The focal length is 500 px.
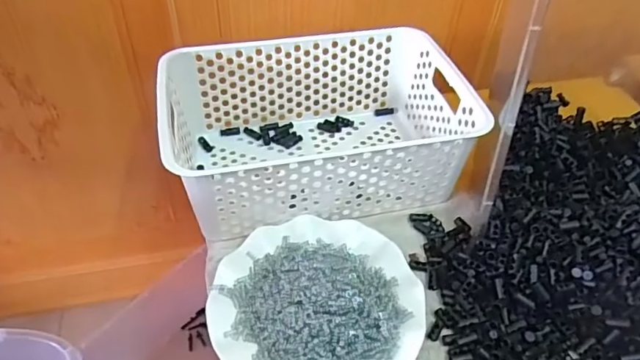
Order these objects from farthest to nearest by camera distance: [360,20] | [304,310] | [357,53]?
[360,20], [357,53], [304,310]

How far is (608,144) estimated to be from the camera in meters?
0.542

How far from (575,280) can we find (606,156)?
0.560 feet

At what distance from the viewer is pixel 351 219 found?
507 mm

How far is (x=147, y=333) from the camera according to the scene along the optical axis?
0.918 meters

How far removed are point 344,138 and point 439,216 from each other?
161 mm

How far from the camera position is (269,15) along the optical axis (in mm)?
651

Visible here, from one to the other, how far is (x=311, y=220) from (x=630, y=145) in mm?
351

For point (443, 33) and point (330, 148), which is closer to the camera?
point (330, 148)

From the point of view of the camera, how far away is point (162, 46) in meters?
0.649

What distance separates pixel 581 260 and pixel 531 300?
0.058 meters

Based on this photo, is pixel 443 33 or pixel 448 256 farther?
pixel 443 33

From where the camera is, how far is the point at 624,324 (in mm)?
419

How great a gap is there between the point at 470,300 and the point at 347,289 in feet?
0.383

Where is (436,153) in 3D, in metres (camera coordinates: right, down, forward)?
(0.109, -0.025, 0.470)

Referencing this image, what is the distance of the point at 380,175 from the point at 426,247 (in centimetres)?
9.3

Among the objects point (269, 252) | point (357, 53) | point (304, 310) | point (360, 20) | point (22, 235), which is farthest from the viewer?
point (22, 235)

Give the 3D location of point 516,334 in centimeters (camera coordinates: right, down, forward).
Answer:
(16.6, 13.0, 42.3)

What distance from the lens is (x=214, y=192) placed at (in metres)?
0.443

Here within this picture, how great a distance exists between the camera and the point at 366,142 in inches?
24.30

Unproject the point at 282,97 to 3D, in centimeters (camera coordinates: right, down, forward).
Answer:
(-4.6, -10.1, 61.3)

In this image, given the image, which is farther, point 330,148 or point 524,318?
point 330,148

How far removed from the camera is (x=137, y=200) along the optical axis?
830mm
